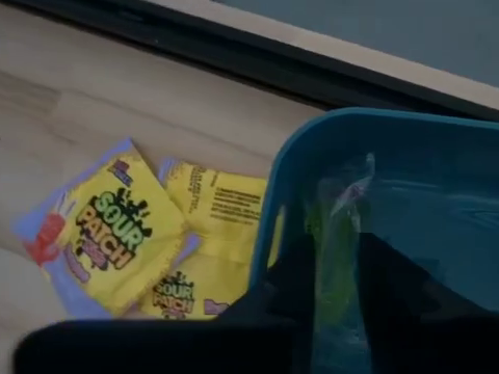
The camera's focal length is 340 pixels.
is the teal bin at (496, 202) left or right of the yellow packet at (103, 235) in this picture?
right
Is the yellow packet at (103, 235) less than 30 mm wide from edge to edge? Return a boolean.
false
